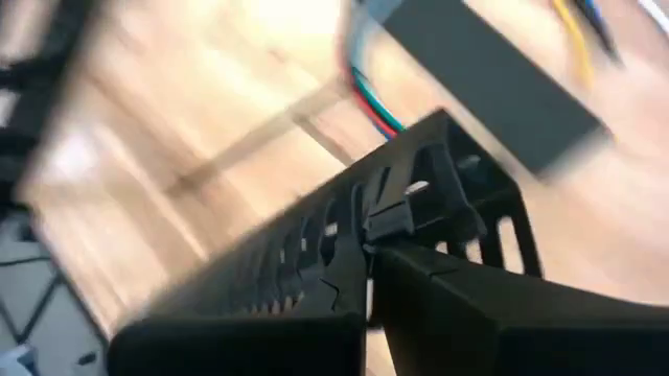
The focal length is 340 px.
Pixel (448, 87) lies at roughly 26cm from the camera.
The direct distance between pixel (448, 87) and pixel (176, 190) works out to 30cm.
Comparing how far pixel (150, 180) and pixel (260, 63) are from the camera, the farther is pixel (150, 180).
